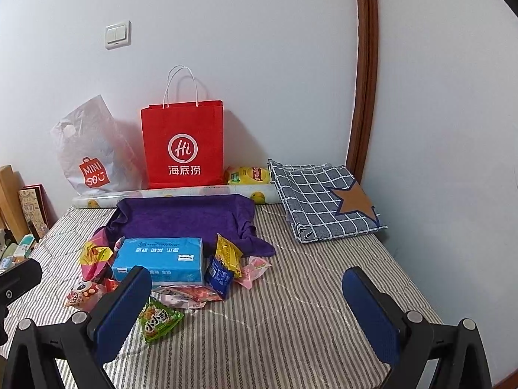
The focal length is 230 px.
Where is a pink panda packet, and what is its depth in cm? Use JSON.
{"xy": [256, 265], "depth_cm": 39.7}
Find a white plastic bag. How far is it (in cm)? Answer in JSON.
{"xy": [97, 160], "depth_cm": 54.3}
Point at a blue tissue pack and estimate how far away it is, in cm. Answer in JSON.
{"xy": [171, 260], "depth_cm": 35.2}
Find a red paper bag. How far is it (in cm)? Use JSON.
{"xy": [184, 133], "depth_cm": 58.2}
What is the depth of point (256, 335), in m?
0.298
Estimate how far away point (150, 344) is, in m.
0.266
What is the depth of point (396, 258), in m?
0.561
